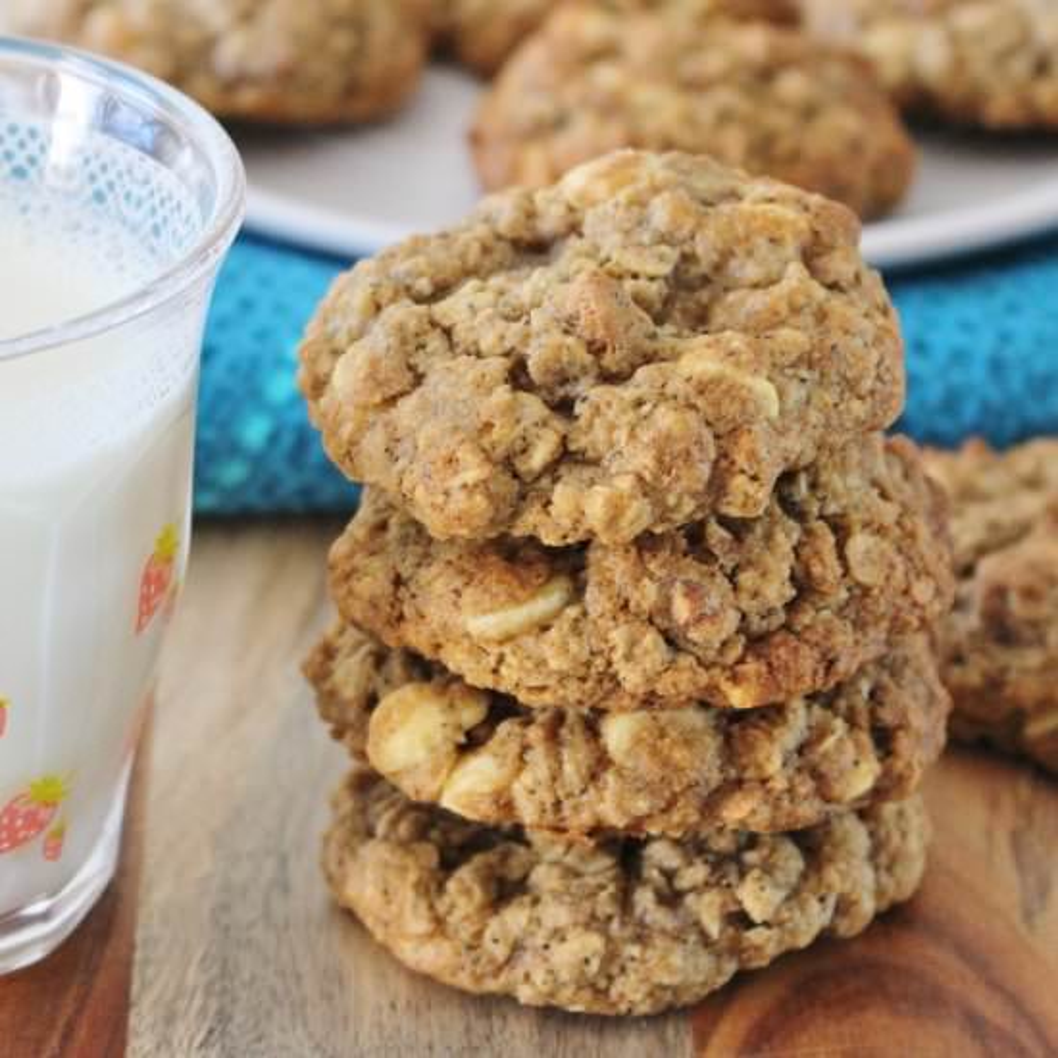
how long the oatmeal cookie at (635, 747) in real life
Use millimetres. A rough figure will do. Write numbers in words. seventy-two millimetres
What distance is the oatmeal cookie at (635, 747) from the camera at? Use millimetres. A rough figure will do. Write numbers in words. three hundred seventy-seven millimetres
